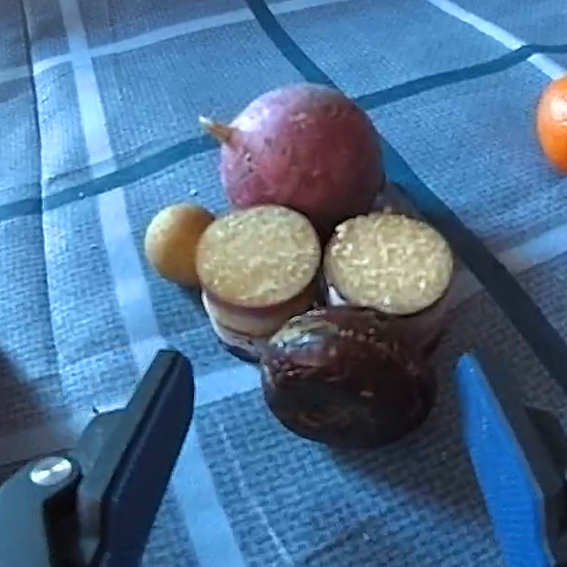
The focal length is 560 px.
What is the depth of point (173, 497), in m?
0.12
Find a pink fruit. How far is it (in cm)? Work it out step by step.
Pixel: (302, 148)
Edge pixels: (224, 189), (377, 134)
Size in the image = sqrt((377 - 224)^2 + (189 - 134)^2) = 163 px
Real size ≈ 4.8 cm
Depth = focal length * real size / size in the image = 560 * 4.8 / 163 = 16.5 cm
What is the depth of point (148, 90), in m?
0.25
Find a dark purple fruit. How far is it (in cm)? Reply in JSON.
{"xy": [342, 379], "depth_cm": 11.2}
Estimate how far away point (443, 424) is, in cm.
13.6
